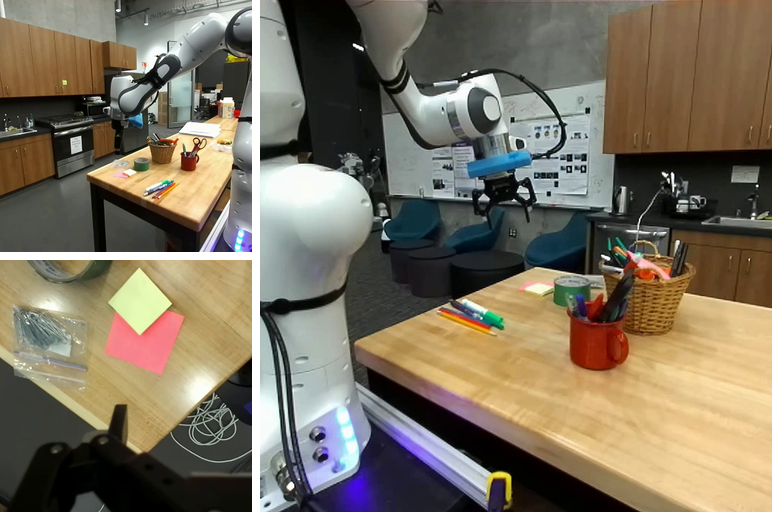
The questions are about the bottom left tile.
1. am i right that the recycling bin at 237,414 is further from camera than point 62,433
No
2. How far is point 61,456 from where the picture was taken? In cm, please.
10.3cm
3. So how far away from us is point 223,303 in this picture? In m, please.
0.265m
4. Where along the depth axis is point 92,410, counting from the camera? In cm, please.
37.7cm
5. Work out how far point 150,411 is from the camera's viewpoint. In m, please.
0.347m
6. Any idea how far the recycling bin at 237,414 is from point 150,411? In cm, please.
56.9cm
